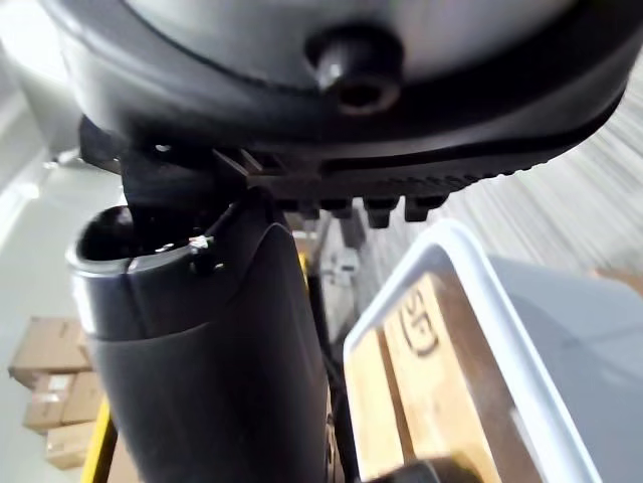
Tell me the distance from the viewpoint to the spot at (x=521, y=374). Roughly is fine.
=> 22 cm
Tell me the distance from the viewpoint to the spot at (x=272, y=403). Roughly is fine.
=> 7 cm
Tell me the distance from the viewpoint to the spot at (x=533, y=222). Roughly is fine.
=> 74 cm
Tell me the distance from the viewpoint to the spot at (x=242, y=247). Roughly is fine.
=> 6 cm
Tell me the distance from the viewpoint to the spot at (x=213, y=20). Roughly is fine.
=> 4 cm
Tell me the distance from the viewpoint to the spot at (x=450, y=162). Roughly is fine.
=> 7 cm
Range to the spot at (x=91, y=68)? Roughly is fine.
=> 5 cm
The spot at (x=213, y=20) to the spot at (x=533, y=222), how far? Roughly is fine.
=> 87 cm
